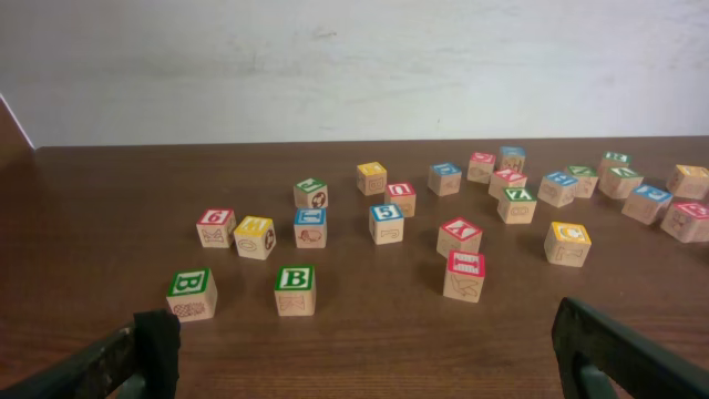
[request] Teleop here, how wide is the pale block at [255, 233] so I can set the jaws?
a. 8.2 cm
b. 3.9 cm
[reply] b.
[request] Depth to the green block at [296, 275], please.
a. 30.2 cm
b. 10.2 cm
c. 17.5 cm
[reply] a.
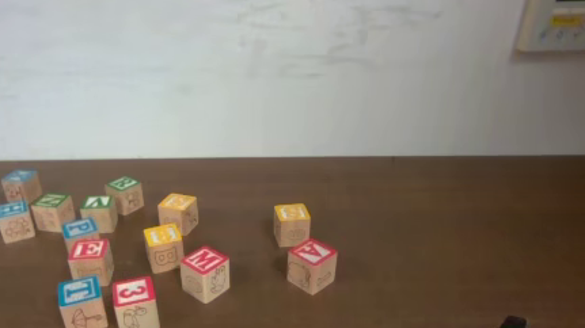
[request] Depth to the pale block at [205, 274], please.
a. 24.6 cm
b. 35.1 cm
[reply] b.
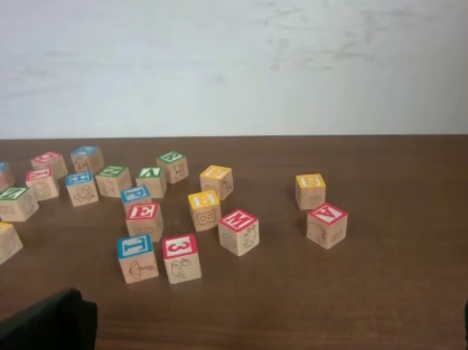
[request] Depth to the pale block at [326, 217], please.
a. 36.5 cm
b. 19.1 cm
c. 69.7 cm
d. 10.0 cm
[reply] a.
